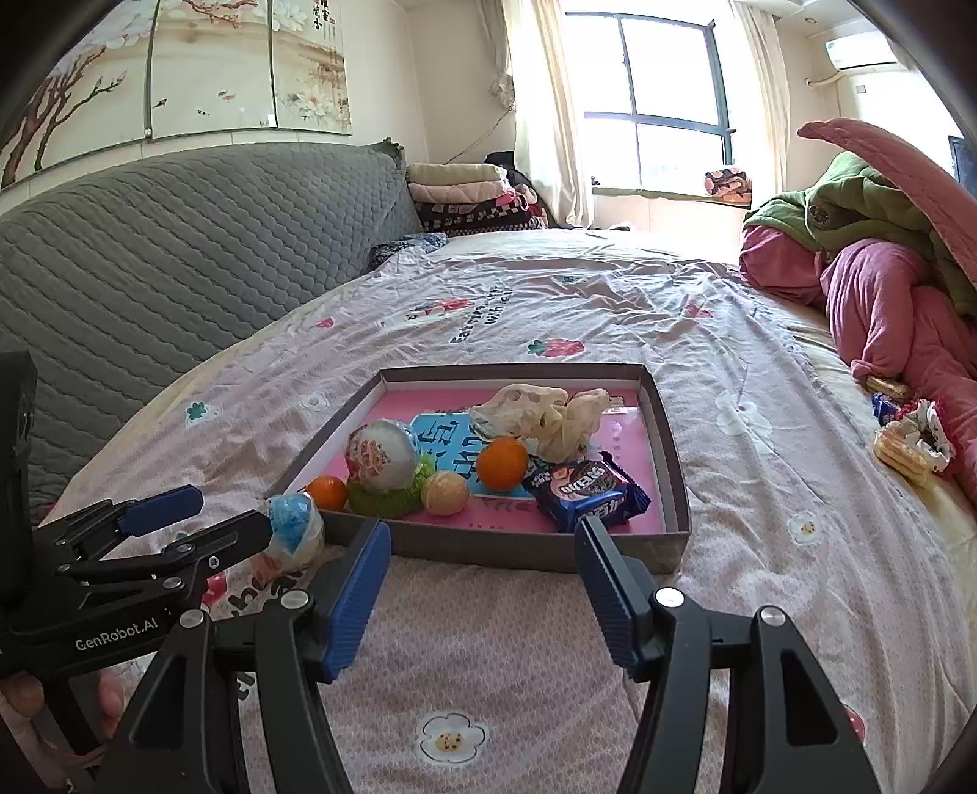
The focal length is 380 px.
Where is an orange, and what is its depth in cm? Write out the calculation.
Location: (504, 462)
Opposite edges: (483, 483), (522, 445)
Size in the image = sqrt((522 - 483)^2 + (483 - 445)^2) = 54 px
Physical size ≈ 4.0 cm
Depth = focal length * physical size / size in the image = 380 * 4.0 / 54 = 28.1 cm
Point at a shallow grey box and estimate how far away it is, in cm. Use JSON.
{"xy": [446, 544], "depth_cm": 22.3}
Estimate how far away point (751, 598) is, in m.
0.165
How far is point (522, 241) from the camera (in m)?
1.331
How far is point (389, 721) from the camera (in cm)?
14.8
